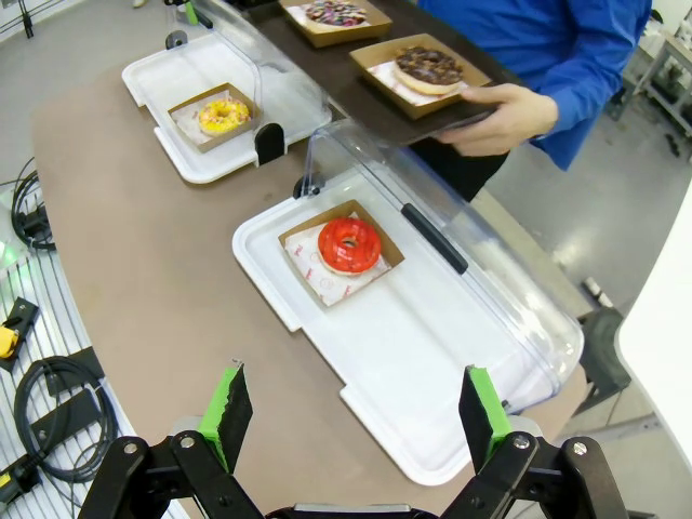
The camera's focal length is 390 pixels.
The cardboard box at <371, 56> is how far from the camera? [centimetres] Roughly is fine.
43 centimetres
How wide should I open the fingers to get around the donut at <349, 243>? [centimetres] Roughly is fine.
9 centimetres
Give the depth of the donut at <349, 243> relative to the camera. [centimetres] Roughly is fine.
57 centimetres
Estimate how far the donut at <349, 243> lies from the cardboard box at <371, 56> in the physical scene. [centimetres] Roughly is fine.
26 centimetres
